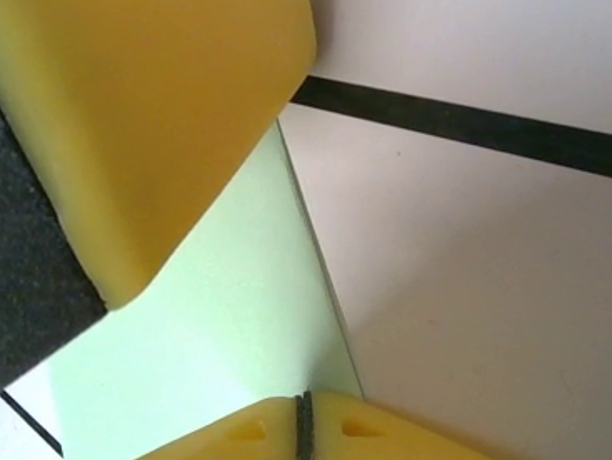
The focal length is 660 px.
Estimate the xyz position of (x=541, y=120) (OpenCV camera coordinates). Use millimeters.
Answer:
(23, -11, 65)

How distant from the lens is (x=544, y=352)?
0.071 metres

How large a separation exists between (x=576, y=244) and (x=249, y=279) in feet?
0.163

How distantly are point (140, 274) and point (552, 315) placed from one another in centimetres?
4.2

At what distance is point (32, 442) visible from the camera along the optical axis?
0.576 ft

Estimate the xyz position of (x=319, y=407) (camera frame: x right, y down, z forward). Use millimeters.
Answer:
(2, 23, 86)

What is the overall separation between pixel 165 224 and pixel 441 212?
31mm

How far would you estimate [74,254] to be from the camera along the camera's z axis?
0.194ft

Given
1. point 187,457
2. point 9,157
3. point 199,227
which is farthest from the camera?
point 199,227

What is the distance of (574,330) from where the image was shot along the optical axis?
68 millimetres

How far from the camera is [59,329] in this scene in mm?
63

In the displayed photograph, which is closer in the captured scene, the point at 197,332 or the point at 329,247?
the point at 329,247

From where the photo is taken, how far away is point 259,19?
2.69 inches

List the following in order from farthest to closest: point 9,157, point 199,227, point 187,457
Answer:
point 199,227
point 187,457
point 9,157

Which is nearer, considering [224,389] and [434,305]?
[434,305]

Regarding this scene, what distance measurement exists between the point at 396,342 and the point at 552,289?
0.074 feet

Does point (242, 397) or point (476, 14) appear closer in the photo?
point (476, 14)

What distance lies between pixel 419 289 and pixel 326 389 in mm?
24

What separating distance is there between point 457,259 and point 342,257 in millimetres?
17

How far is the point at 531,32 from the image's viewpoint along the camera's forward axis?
0.063 metres

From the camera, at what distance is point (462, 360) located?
78 mm

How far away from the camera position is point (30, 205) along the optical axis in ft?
0.180

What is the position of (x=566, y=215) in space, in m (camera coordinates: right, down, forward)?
(0.026, -0.001, 0.066)
